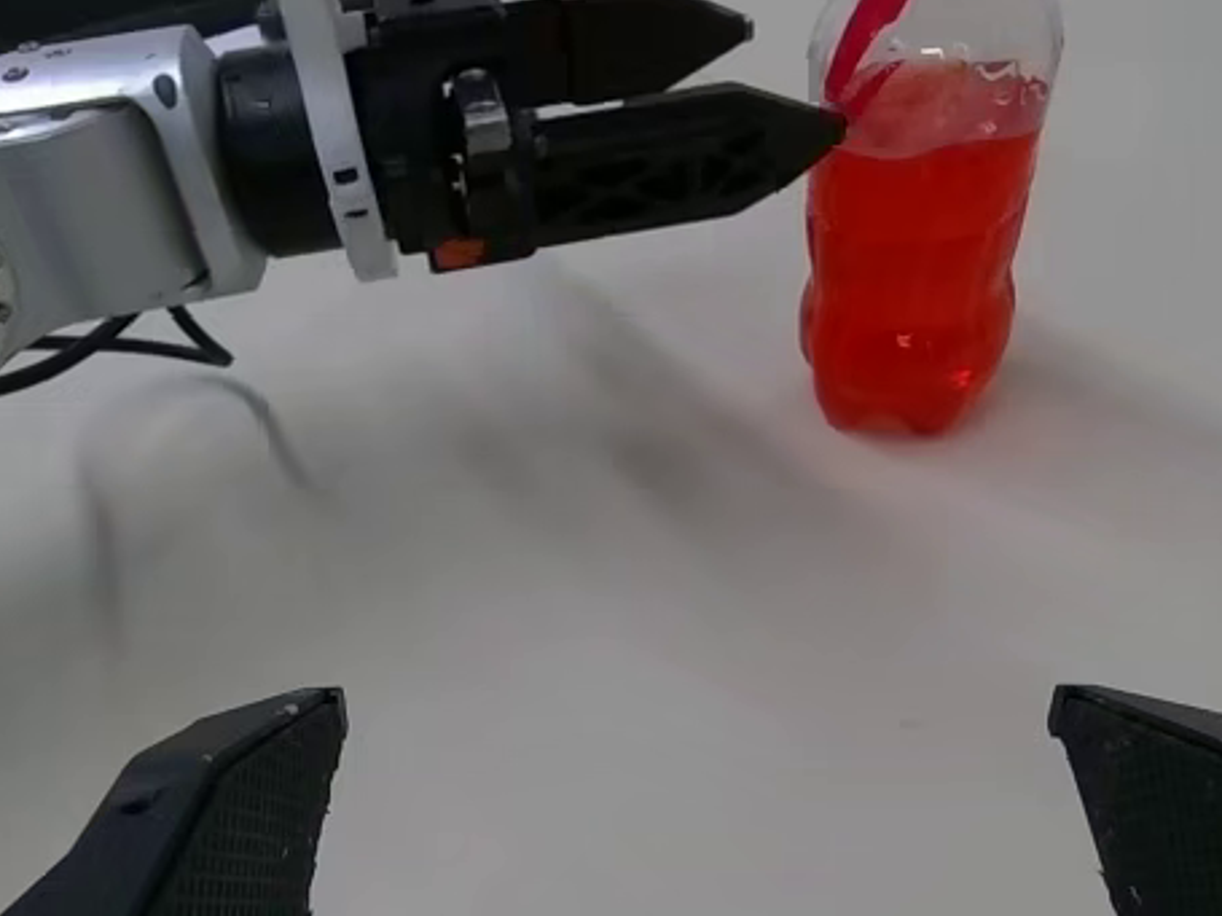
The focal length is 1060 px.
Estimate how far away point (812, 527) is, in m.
0.285
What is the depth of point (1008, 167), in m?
0.249
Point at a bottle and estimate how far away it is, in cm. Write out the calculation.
Position in the image: (917, 200)
Edge pixels: (807, 200), (1027, 207)
Size in the image = sqrt((1027 - 807)^2 + (207 - 200)^2) = 220 px
Actual size ≈ 5.4 cm
Depth = focal length * actual size / size in the image = 1060 * 5.4 / 220 = 26.0 cm
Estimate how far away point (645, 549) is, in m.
0.289
